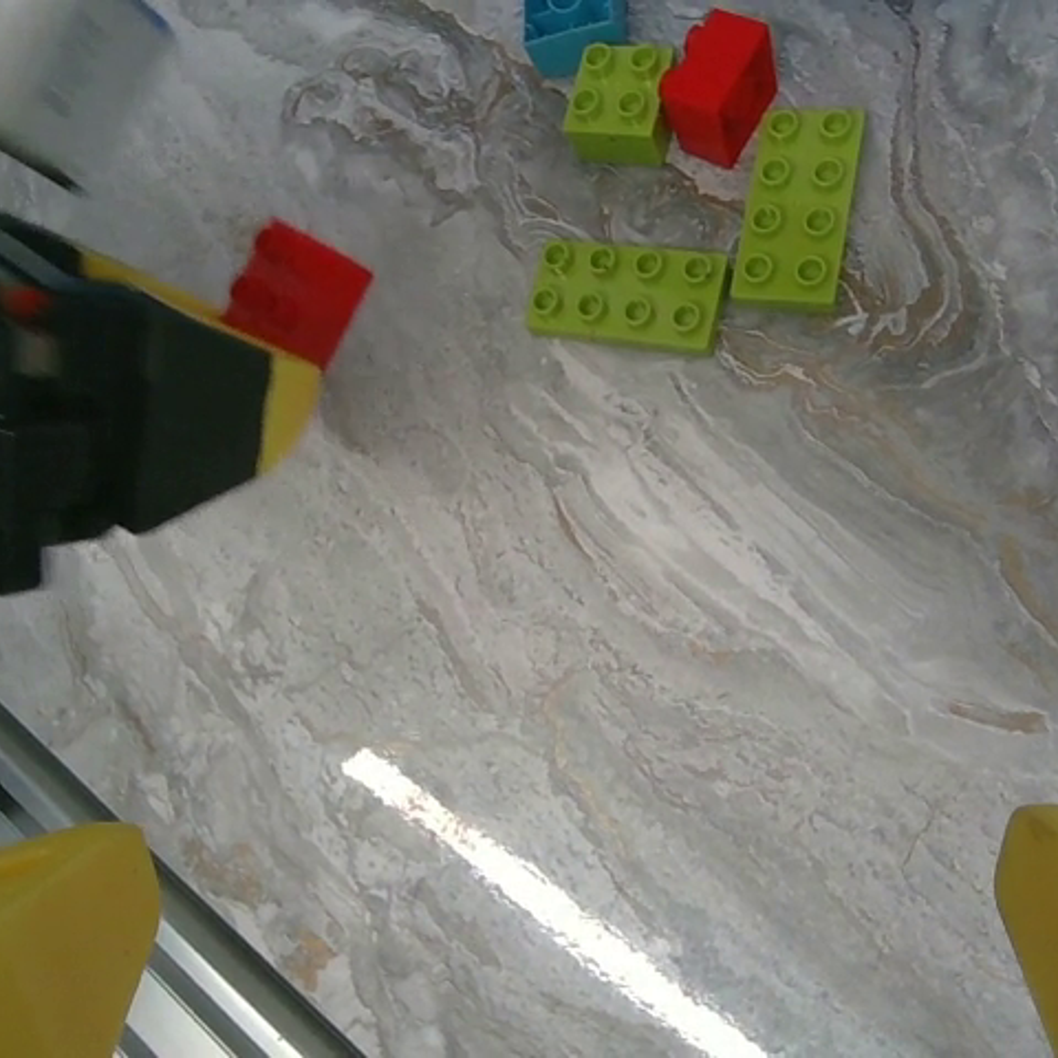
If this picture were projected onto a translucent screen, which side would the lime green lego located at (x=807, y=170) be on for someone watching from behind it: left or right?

left

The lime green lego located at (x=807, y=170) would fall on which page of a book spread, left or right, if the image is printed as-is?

right

